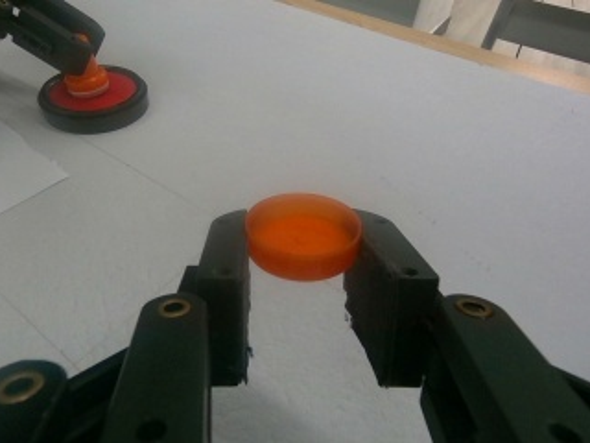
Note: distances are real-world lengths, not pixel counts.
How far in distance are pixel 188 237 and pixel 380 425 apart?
0.115 metres

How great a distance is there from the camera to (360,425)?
0.142 m

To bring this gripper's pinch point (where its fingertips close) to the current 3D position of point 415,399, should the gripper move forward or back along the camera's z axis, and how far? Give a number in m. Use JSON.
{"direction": "forward", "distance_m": 0.037}

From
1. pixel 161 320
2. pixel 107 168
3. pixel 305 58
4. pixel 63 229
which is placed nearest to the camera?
pixel 161 320

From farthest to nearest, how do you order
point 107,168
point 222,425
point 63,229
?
point 107,168 → point 63,229 → point 222,425

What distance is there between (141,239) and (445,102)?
24.5 centimetres

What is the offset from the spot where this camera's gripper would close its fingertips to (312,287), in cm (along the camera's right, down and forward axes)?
(0.8, 2.3, 6.7)

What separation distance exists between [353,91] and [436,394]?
0.274m

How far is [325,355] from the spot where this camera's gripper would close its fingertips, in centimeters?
6.6

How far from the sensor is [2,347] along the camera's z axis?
0.469 ft

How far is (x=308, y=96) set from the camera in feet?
0.981

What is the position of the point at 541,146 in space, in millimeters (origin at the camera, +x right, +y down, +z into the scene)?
(165, -50, 283)

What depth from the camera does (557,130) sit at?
300mm

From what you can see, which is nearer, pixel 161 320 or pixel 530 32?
pixel 161 320

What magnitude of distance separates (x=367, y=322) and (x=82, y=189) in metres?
0.181

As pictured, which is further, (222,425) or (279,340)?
(279,340)

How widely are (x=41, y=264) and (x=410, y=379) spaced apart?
164 millimetres

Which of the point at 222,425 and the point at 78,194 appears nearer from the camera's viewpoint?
the point at 222,425

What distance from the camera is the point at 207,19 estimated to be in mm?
388

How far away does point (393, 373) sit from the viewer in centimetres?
7.8

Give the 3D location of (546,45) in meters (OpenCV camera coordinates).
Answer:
(0.834, -0.587, 1.396)

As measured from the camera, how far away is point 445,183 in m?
0.243

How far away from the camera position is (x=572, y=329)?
0.181 meters

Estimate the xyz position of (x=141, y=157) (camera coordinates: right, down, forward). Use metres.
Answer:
(-0.091, -0.037, 0.229)

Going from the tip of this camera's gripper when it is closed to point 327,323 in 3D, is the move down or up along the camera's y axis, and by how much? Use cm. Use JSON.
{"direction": "down", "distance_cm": 3.6}

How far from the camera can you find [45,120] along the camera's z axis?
9.64 inches
